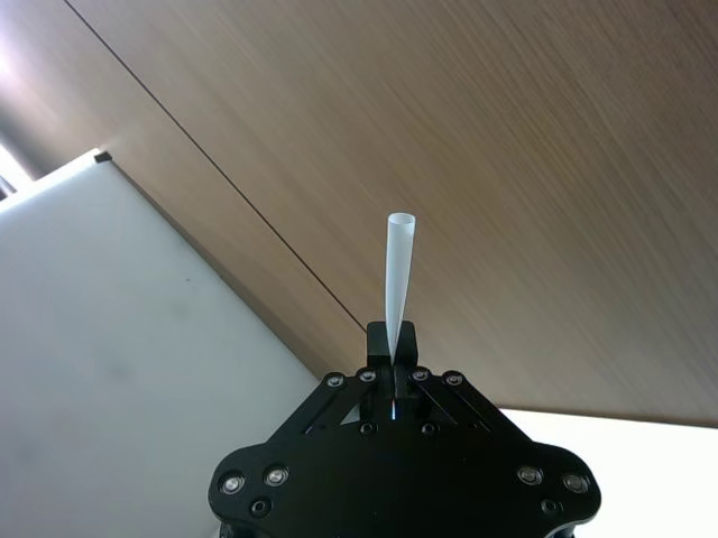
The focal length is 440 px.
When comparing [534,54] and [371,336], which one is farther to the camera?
[534,54]

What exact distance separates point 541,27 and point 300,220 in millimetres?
328

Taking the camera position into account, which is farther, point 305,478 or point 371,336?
point 371,336

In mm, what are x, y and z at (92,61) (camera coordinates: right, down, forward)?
(-350, -271, 568)

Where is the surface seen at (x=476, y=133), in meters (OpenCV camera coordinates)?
(0.076, -0.090, 0.291)

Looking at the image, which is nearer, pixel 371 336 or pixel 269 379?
pixel 371 336

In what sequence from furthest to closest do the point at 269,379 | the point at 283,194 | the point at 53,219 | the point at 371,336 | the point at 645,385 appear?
the point at 269,379 → the point at 53,219 → the point at 283,194 → the point at 645,385 → the point at 371,336

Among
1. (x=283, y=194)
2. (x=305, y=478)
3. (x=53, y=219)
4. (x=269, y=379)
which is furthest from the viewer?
(x=269, y=379)

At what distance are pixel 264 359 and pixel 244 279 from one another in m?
0.21

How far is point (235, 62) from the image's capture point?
0.39m

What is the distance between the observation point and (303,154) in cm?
41.9

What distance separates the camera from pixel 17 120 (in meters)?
0.96

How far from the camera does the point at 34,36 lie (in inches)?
24.76

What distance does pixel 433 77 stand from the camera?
28.4cm

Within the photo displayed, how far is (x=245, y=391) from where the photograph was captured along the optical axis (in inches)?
34.23

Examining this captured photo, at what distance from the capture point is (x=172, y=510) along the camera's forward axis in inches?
30.57

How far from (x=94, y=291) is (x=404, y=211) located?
65.0 cm

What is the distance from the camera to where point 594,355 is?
0.36 meters

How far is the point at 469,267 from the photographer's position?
14.95 inches

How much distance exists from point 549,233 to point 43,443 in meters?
0.82

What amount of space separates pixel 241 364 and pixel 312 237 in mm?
466

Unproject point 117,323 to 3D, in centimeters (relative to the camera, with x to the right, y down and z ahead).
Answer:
(-43.7, 9.8, 78.4)

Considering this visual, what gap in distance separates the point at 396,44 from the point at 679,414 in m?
0.35
